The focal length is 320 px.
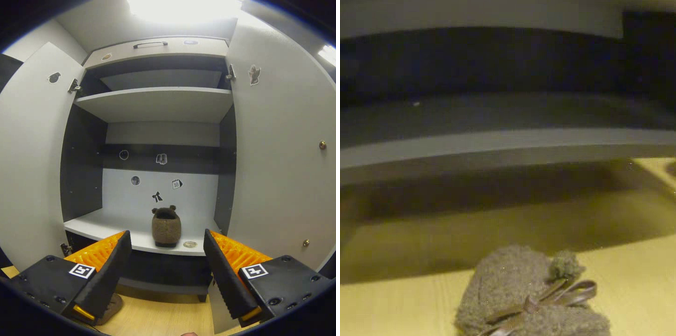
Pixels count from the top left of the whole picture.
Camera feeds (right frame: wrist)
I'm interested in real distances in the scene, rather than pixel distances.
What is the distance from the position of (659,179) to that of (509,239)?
27.8 cm

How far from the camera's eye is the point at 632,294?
235 millimetres

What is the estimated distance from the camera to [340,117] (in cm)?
29.9

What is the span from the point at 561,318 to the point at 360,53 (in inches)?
14.47

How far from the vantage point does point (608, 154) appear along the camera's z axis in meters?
0.235

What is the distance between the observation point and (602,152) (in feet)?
0.766

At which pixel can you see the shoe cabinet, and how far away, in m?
(495, 137), 0.235 m

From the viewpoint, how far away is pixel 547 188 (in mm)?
393

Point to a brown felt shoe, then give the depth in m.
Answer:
[530,306], 0.153 m

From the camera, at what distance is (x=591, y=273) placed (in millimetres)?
257

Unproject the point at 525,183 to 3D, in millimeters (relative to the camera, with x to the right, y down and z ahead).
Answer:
(22, 21, 403)

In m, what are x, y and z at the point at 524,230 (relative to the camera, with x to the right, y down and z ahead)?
(0.017, 0.069, 0.312)

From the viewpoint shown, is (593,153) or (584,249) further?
(584,249)

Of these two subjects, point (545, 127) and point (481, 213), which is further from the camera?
point (481, 213)

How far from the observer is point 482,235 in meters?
0.302

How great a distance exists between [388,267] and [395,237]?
0.148 ft

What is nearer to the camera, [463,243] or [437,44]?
[463,243]

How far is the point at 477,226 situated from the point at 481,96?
0.178 metres

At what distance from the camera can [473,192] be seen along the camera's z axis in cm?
37.7
